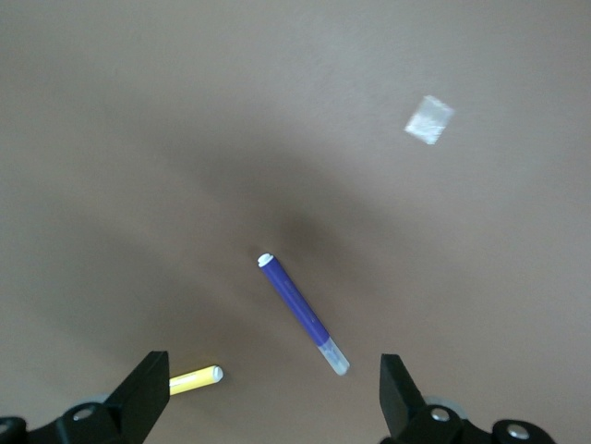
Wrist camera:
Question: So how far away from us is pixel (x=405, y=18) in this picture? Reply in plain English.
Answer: Pixel (x=405, y=18) appears at a camera distance of 25.3 cm.

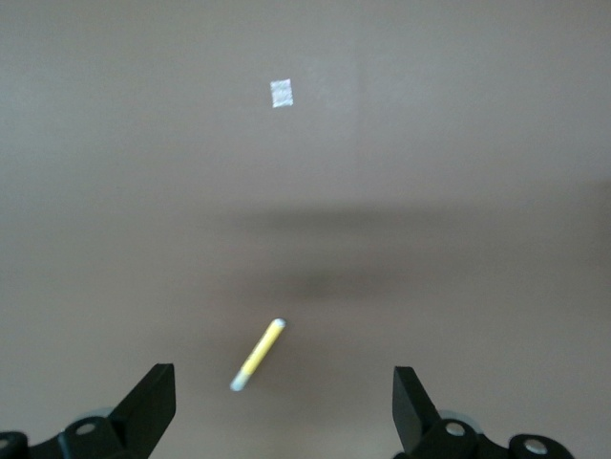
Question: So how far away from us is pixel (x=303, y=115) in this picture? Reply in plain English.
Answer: Pixel (x=303, y=115) appears at a camera distance of 44.9 cm.

